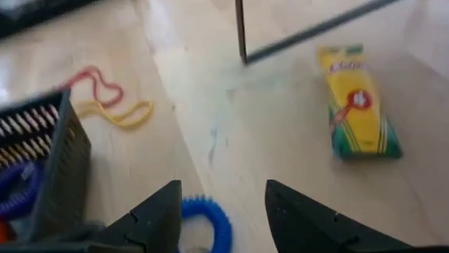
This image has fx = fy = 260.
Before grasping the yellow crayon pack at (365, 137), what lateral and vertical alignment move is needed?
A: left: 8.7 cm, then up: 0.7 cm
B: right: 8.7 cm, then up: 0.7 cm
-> B
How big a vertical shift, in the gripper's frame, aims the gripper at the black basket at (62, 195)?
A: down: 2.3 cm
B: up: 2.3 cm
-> A
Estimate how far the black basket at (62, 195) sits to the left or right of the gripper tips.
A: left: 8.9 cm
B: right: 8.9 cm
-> A
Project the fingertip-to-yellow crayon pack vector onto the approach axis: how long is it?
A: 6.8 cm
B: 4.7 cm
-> B
